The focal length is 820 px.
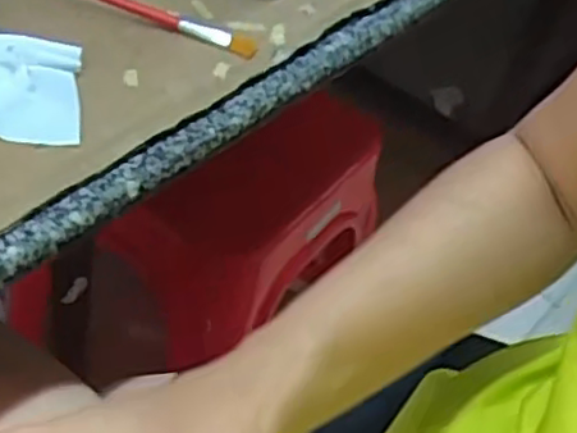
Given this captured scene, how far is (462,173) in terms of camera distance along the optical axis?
38.6 centimetres

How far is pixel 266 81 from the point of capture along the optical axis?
51.5 cm

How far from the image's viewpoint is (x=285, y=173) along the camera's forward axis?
31.58 inches

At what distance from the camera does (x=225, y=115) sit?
0.487 meters

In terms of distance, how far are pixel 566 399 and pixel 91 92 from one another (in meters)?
0.299

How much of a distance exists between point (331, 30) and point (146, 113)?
16.0 cm

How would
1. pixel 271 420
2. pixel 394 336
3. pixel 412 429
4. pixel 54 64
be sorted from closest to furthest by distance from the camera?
pixel 271 420
pixel 394 336
pixel 412 429
pixel 54 64

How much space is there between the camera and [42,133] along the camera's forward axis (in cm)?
43.1

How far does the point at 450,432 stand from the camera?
0.400 meters

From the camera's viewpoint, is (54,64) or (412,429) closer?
(412,429)

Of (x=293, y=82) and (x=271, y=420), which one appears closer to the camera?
(x=271, y=420)

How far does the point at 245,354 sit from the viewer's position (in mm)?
268

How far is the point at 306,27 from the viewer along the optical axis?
21.59 inches

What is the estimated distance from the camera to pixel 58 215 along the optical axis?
411mm

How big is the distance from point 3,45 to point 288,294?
1.570ft

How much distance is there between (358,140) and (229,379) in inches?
24.58

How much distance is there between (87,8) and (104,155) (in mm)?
140

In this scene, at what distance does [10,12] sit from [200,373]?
0.350 meters

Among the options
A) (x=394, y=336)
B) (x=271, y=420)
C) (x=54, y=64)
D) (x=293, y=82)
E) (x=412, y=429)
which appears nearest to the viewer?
(x=271, y=420)

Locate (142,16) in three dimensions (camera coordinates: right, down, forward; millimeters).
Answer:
(-94, -130, 521)

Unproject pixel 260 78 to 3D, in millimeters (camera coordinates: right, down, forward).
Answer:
(-18, -86, 513)

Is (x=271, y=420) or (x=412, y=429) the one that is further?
(x=412, y=429)

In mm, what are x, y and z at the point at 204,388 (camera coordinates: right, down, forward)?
(-26, 53, 251)
